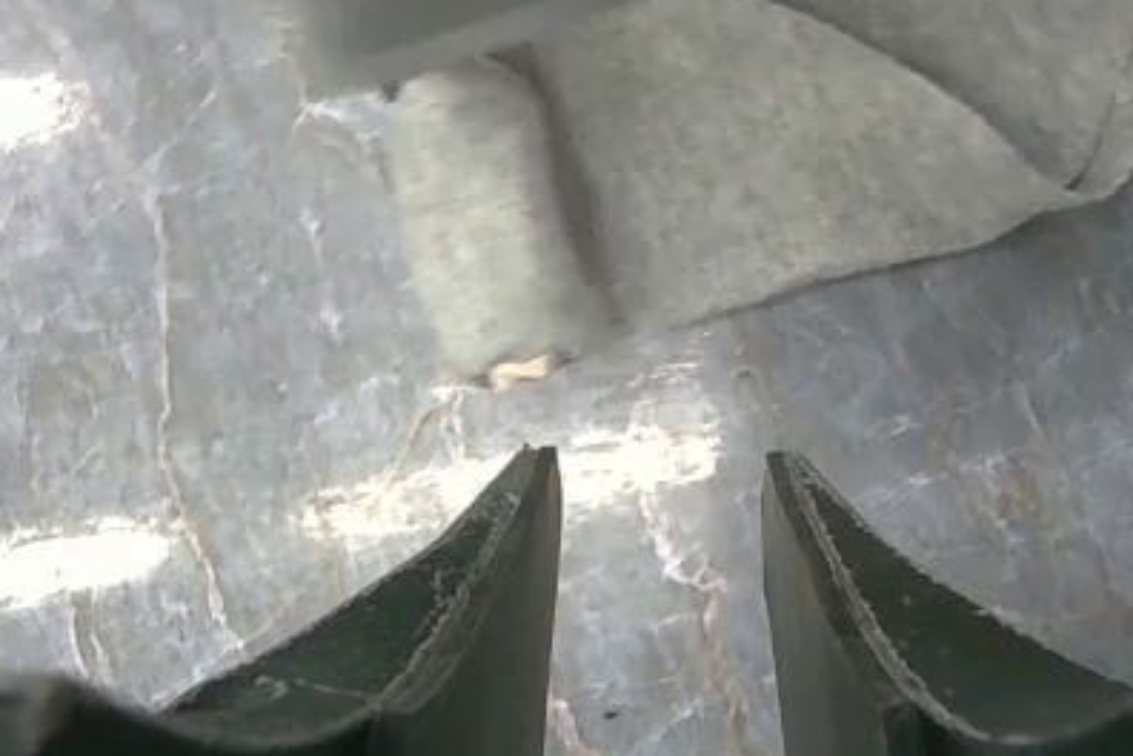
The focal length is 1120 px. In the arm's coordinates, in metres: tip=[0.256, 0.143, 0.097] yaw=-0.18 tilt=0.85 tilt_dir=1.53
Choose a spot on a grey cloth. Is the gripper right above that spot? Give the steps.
Grey cloth: pixel (939, 58)
Going straight down, the gripper lands at: (726, 423)
Gap right in the image ~ 0.044 m
Gap up in the image ~ 0.073 m
Image right, in the arm's axes = (cos(yaw), sin(yaw)) = (cos(-0.18), sin(-0.18)) = (0.984, -0.179)
Image up, in the arm's axes = (-sin(yaw), cos(yaw)) = (0.179, 0.984)
Move = gap right * image right + gap up * image up = 0.044 * (0.984, -0.179) + 0.073 * (0.179, 0.984) = (0.056, 0.064) m
Goal = tip + move = (0.256, 0.143) + (0.056, 0.064) = (0.312, 0.207) m
Length of the move = sqrt(0.056**2 + 0.064**2) = 0.085 m
Lined up (within 0.02 m)? 0.085 >= 0.02, so no
